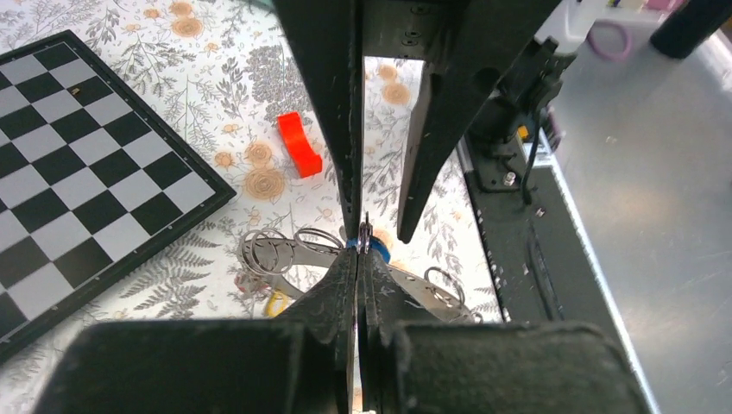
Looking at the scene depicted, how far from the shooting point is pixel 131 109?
0.406 metres

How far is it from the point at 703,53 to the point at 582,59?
0.252 meters

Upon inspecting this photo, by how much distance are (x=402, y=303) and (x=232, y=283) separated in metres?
0.303

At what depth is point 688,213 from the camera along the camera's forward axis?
0.473m

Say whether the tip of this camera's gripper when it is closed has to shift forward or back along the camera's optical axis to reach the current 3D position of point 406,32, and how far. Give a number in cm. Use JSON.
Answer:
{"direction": "back", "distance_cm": 1.9}

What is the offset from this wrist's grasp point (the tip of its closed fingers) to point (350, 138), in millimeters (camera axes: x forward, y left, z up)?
(-29, 4, 42)

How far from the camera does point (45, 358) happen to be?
0.303 metres

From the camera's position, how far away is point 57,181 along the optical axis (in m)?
0.354

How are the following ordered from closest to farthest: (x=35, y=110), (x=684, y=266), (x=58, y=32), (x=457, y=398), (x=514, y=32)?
(x=457, y=398) → (x=514, y=32) → (x=35, y=110) → (x=684, y=266) → (x=58, y=32)

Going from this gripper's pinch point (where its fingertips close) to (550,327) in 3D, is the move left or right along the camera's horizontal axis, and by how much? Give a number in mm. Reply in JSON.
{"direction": "right", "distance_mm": 19}

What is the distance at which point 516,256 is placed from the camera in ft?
1.339

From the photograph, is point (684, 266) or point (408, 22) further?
point (684, 266)

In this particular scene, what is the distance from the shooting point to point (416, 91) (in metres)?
0.511

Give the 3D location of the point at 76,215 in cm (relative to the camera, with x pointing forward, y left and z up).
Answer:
(34.1, 27.1, -0.4)

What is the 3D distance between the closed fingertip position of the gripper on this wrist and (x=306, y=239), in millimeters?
239

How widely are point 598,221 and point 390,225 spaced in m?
0.258

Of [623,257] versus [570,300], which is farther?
[623,257]

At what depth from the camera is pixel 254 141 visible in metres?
0.434

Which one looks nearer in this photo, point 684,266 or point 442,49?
point 442,49

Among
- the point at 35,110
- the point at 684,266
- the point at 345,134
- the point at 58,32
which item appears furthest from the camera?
the point at 58,32

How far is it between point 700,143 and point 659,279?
0.868ft

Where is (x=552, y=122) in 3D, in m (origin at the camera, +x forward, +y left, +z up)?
(0.511, -0.257, 0.122)

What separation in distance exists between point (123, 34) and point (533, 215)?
0.573m

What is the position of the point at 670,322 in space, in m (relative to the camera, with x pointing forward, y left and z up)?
(0.395, -0.326, -0.120)

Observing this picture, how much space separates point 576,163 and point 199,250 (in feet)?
1.537

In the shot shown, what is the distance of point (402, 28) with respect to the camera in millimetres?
127

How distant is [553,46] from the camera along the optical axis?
33.7 cm
